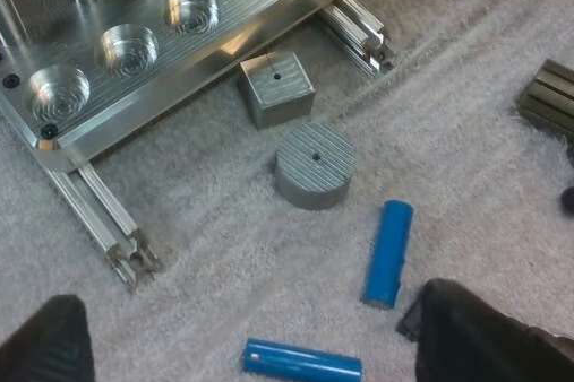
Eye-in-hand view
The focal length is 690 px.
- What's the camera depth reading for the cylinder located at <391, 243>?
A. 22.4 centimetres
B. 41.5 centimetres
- B. 41.5 centimetres
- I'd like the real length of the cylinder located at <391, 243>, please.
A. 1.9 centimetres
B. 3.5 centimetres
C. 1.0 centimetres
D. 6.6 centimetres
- D. 6.6 centimetres
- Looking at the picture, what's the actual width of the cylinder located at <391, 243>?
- 1.8 centimetres.
